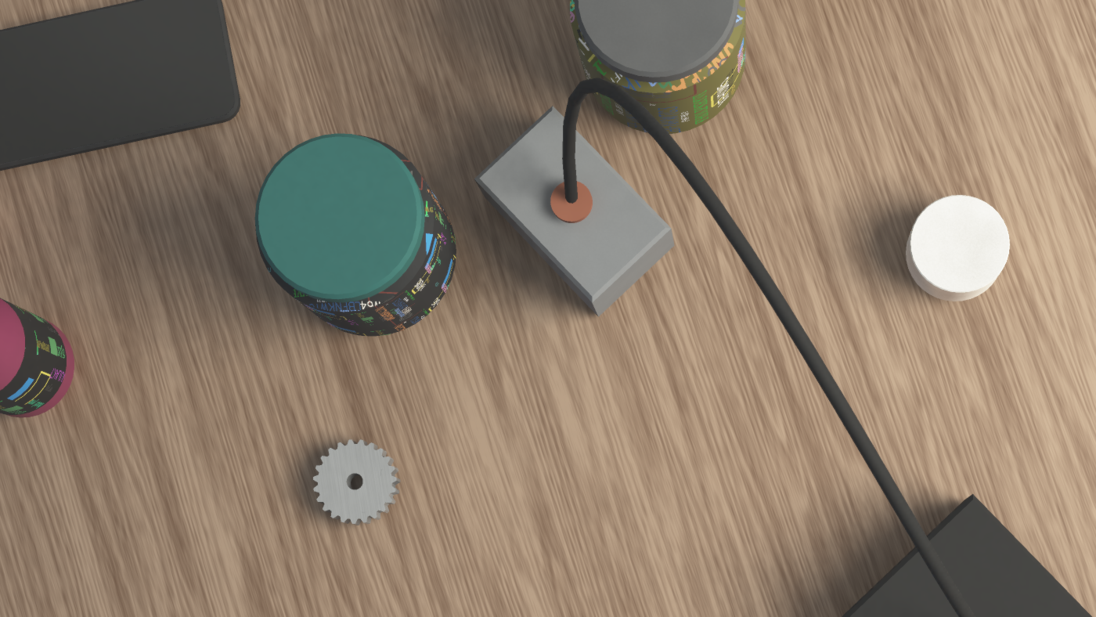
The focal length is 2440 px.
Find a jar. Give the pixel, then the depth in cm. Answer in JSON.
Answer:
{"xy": [355, 234], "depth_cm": 113.5}

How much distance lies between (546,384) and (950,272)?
20.9 centimetres

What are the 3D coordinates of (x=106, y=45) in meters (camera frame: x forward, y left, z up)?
(1.270, 0.230, 0.137)

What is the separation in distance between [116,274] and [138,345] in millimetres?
39

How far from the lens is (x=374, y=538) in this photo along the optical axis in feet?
4.04

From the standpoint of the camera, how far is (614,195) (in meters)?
1.19

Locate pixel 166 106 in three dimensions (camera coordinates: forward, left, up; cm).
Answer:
(126.3, 19.8, 10.5)

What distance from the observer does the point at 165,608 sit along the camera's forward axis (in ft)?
4.05

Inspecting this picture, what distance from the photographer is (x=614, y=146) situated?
1.25 meters

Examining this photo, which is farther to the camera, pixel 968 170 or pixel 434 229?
pixel 968 170

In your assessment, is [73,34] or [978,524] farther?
[73,34]

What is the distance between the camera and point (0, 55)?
127.4 centimetres

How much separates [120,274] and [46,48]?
0.12m

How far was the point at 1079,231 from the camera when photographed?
4.016 ft

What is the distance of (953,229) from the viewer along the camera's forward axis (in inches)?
47.17

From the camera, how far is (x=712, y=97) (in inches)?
47.14

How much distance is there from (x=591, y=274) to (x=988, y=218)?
197 millimetres
